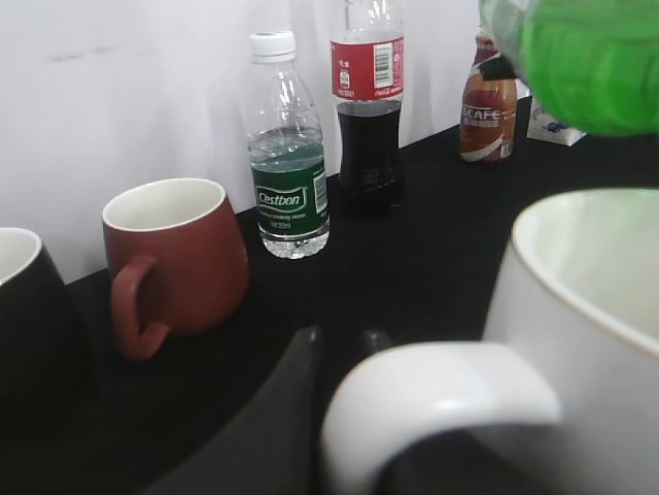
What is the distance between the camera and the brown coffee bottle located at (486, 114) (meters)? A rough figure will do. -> 0.49 meters
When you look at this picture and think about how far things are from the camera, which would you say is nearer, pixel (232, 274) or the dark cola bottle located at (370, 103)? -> pixel (232, 274)
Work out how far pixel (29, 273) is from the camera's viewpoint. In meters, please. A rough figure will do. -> 0.26 meters
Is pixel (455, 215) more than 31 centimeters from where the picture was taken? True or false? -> true
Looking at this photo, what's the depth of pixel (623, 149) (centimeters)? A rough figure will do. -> 53 centimeters
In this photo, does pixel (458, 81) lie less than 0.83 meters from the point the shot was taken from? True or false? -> true
